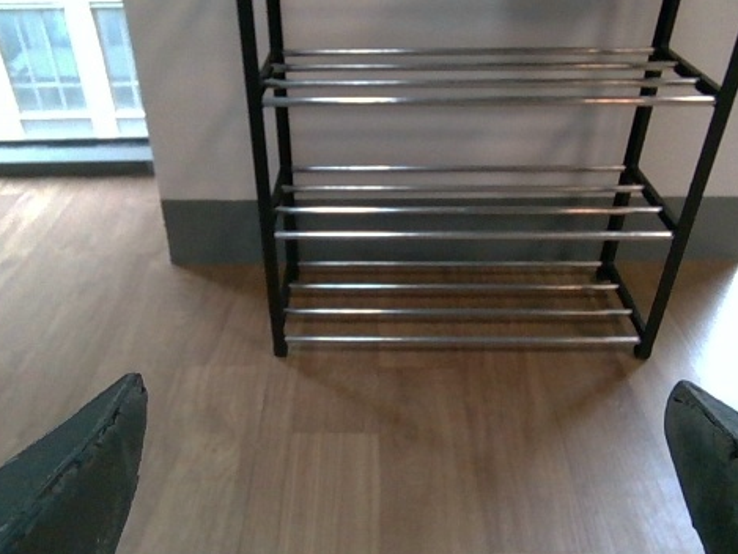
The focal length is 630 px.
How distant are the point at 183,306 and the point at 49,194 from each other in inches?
21.39

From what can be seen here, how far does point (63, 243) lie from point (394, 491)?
2.493 ft

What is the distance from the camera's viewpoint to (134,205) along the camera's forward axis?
1.202 m

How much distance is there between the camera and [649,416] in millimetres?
740

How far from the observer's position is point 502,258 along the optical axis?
0.989 meters

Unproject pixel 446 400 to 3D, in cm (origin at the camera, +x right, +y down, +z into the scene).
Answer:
(9.3, 14.9, 76.3)

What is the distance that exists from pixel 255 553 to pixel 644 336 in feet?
1.776

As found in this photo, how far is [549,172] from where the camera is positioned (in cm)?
93.8

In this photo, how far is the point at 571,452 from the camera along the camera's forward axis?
0.702 metres

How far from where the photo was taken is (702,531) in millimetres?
94

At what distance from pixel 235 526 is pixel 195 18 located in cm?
60.9

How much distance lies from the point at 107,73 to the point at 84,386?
82.6 cm

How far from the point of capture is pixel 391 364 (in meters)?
0.812

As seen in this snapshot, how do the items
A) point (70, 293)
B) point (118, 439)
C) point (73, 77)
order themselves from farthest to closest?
point (73, 77) → point (70, 293) → point (118, 439)

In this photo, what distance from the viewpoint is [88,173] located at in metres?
1.320

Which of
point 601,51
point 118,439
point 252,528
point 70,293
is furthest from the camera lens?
point 70,293

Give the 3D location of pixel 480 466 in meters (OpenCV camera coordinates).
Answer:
(0.121, 0.205, 0.687)

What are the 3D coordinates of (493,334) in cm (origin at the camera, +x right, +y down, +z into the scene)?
(16.9, 7.8, 86.1)

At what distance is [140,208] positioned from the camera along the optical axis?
3.901 feet

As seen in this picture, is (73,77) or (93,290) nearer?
(93,290)

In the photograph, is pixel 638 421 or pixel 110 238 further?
pixel 110 238

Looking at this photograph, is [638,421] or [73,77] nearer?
[638,421]

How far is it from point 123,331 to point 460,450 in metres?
0.488
